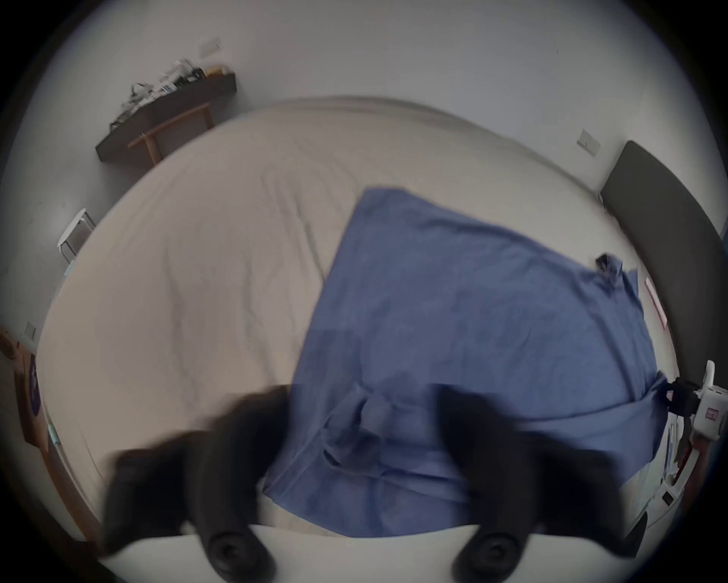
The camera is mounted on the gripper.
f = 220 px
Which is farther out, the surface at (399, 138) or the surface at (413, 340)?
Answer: surface at (399, 138)
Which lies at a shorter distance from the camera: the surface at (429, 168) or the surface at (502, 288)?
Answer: surface at (502, 288)
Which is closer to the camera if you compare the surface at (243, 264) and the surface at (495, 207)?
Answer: surface at (243, 264)
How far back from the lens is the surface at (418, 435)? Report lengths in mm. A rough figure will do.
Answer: 129
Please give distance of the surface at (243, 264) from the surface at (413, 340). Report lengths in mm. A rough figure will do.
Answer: 181
